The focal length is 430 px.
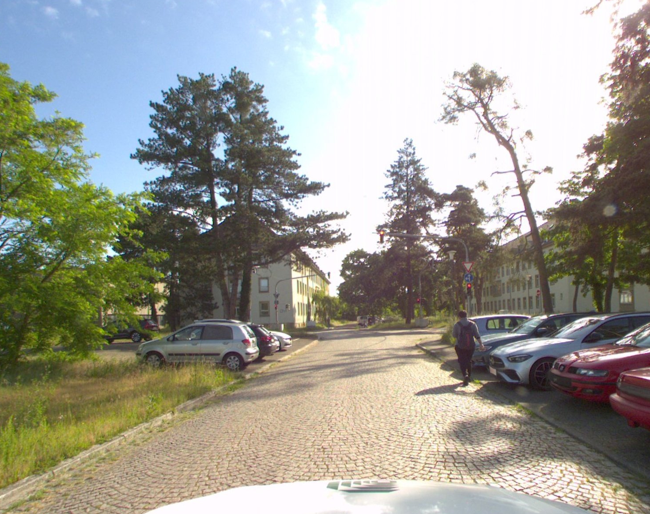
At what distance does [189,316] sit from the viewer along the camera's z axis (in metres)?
56.0

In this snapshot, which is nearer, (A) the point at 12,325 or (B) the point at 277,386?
(B) the point at 277,386

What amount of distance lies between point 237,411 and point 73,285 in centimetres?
827

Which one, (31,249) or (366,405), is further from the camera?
(31,249)

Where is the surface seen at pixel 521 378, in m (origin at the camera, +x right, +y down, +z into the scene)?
(3.94, 2.39, 8.03)

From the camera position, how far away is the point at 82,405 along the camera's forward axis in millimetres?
8123

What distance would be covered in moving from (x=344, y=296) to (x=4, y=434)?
6442 centimetres

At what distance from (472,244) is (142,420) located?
45392mm

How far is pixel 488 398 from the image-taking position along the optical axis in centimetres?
752

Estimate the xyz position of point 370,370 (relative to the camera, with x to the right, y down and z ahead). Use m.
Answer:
(1.31, 3.16, 11.70)

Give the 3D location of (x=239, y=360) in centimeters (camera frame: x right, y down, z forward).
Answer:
(-264, 320, 1325)

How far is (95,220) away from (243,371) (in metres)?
5.65

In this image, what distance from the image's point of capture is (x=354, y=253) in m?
72.6

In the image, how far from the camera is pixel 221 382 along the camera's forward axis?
1036cm

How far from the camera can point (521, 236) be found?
32202 millimetres

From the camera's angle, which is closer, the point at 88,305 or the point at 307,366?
the point at 307,366

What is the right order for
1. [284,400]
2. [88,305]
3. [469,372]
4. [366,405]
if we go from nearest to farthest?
[366,405], [284,400], [469,372], [88,305]

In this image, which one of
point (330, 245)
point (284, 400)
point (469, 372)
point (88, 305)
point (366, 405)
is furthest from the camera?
point (330, 245)

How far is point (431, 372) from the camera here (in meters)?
11.2

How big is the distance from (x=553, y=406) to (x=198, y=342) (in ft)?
33.6

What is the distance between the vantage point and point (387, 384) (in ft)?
29.8

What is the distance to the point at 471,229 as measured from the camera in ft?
166

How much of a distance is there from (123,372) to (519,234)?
2957cm
